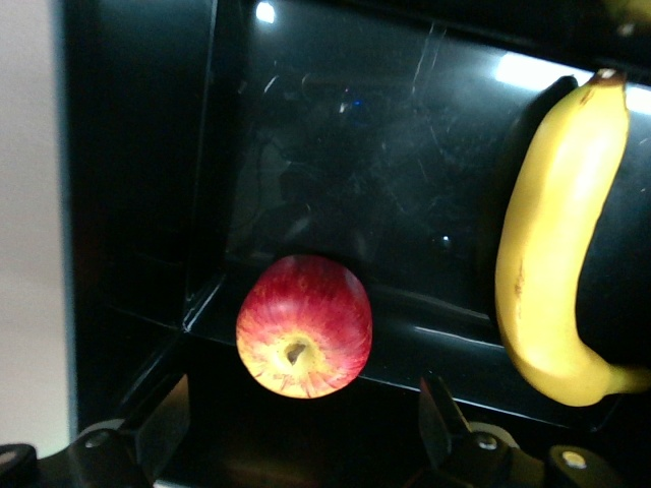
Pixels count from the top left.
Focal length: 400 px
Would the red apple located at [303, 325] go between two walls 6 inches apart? yes
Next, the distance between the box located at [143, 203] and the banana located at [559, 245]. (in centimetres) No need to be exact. Just about 20 centimetres.
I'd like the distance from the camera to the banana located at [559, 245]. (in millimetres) The banana located at [559, 245] sits about 185 millimetres away.
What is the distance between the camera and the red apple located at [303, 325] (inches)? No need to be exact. It's about 7 inches away.
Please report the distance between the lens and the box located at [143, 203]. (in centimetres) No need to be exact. 18 centimetres or so.
